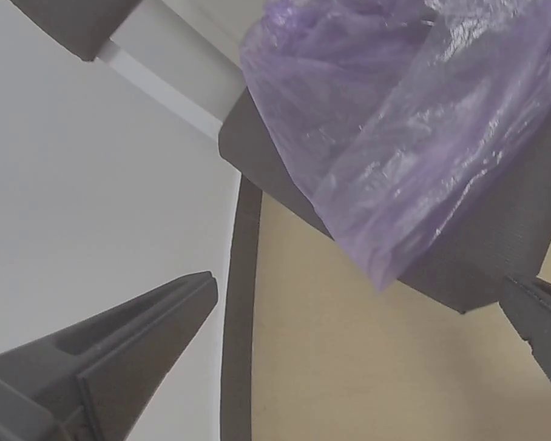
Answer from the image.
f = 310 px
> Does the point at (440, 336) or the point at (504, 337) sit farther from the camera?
the point at (440, 336)
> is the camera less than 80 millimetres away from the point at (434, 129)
no
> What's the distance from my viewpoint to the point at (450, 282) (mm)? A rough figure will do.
around 146 millimetres
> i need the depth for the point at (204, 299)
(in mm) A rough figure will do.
around 103 millimetres
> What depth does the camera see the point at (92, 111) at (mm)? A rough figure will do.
around 663 millimetres
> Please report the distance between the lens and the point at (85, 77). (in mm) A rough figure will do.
around 644 millimetres
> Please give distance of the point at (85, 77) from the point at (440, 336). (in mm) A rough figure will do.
around 907 millimetres
